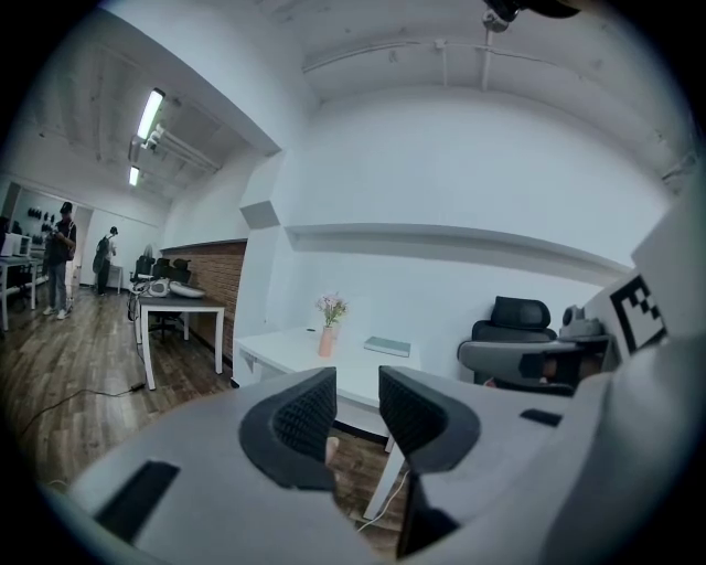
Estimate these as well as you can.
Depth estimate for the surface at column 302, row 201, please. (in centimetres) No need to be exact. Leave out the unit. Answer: 116
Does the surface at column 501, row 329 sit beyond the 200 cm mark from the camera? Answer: No
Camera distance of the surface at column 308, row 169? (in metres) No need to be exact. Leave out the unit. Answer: 1.19
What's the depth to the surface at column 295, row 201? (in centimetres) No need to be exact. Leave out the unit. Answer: 119
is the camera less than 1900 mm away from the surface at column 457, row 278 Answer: Yes
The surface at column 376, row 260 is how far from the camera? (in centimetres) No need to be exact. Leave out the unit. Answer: 107
